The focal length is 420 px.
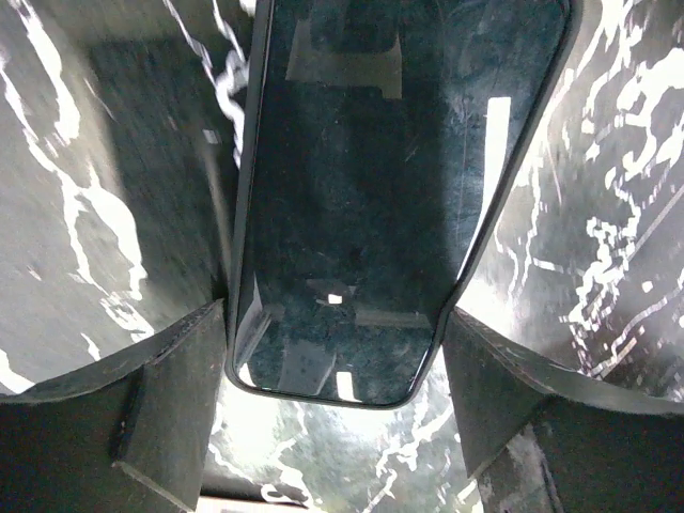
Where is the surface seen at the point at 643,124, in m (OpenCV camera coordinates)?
(0.106, -0.048, 0.145)

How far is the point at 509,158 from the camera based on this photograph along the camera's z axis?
0.383ft

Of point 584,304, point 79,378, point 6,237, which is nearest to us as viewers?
point 79,378

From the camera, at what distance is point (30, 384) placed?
5.98 inches

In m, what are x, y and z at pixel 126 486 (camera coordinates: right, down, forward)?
(-0.040, 0.041, 0.076)

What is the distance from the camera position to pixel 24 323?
13.7 centimetres

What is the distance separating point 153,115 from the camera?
4.34 inches

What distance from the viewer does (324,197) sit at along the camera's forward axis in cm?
12.0

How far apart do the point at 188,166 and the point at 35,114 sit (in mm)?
38

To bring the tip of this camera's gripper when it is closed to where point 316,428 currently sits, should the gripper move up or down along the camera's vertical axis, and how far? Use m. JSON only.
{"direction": "down", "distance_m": 0.063}

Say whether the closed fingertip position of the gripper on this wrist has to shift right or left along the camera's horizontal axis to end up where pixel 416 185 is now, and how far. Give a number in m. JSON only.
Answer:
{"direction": "right", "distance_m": 0.023}

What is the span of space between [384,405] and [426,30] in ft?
0.42

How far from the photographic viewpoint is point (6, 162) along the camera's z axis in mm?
109

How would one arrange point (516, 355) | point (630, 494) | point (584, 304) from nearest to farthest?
point (630, 494), point (516, 355), point (584, 304)

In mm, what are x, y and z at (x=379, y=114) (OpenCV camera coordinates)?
(10, -38, 109)

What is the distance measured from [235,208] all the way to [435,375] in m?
0.13

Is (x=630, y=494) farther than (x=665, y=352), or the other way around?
(x=665, y=352)

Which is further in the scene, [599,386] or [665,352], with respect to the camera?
[665,352]

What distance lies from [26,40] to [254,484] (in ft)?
0.70

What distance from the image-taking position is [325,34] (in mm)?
100

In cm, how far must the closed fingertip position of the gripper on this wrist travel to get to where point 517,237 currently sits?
7.7

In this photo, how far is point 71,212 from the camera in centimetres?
12.0

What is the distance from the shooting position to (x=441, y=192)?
0.12 meters

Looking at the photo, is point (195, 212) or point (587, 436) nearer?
point (587, 436)

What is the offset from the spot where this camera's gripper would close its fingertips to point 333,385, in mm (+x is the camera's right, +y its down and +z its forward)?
(-2, 28, 8)

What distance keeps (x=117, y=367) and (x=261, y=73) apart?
77 mm

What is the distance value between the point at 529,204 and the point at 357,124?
80mm
